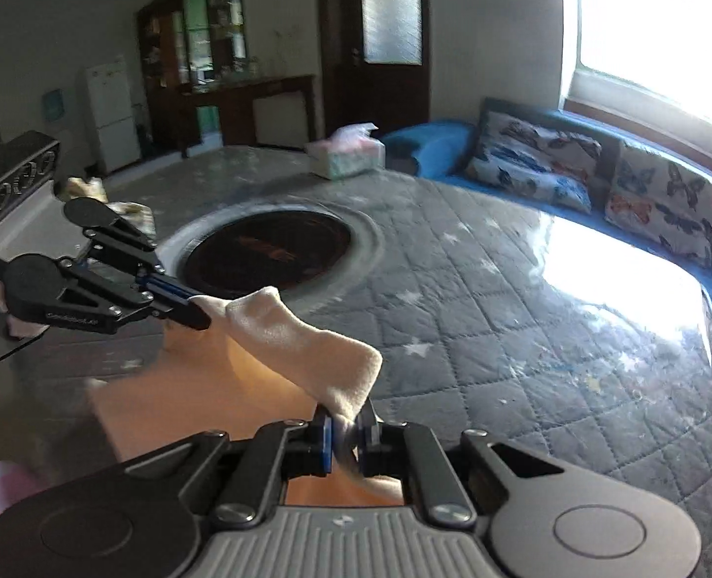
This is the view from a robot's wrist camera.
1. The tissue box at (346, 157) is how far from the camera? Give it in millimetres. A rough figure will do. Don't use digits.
Six hundred forty-five millimetres
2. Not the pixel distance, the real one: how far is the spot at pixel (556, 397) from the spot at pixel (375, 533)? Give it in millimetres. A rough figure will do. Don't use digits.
Two hundred seventy-two millimetres
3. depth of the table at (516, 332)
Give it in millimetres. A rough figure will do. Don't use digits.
Three hundred twenty-five millimetres
